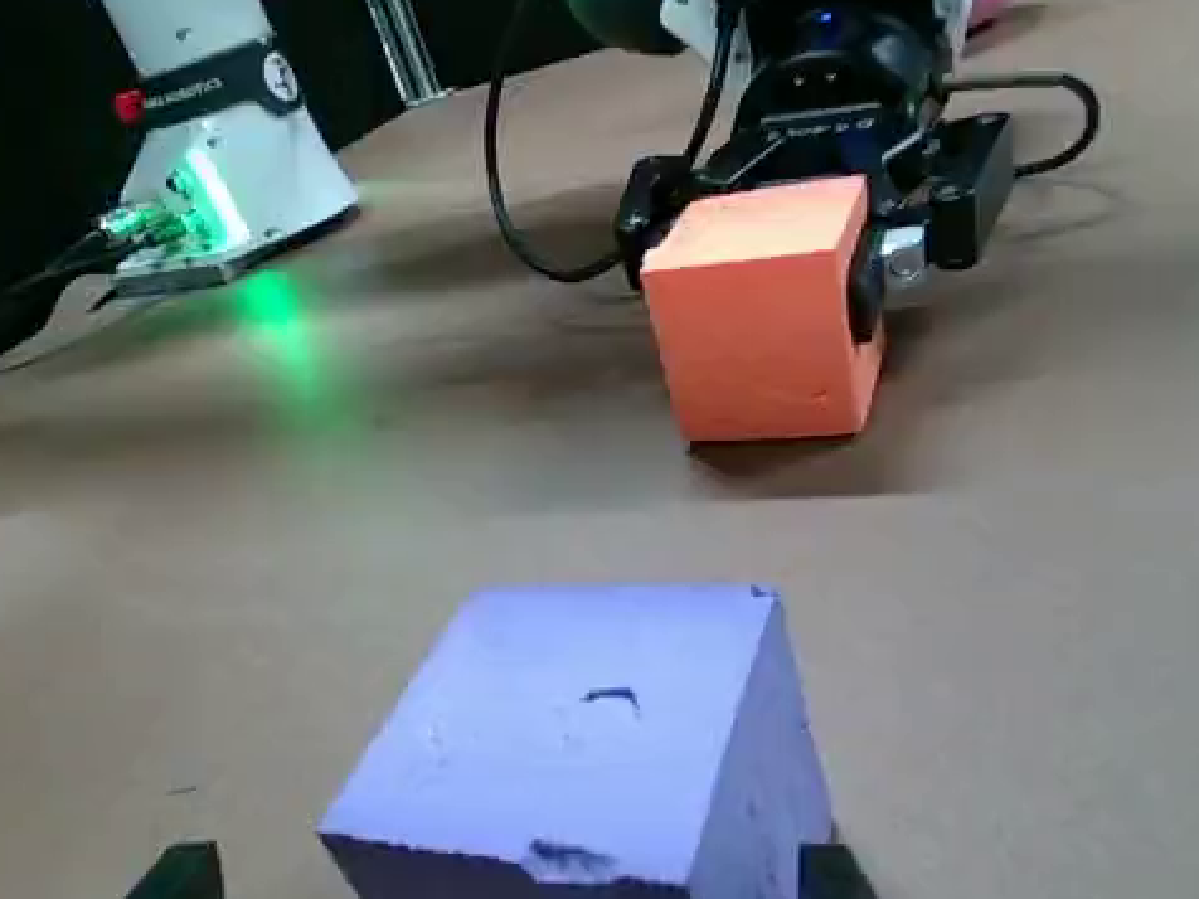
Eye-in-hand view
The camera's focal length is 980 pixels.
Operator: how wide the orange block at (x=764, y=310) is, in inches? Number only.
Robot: 2.7
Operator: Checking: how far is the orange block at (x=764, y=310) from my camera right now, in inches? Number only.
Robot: 11.5
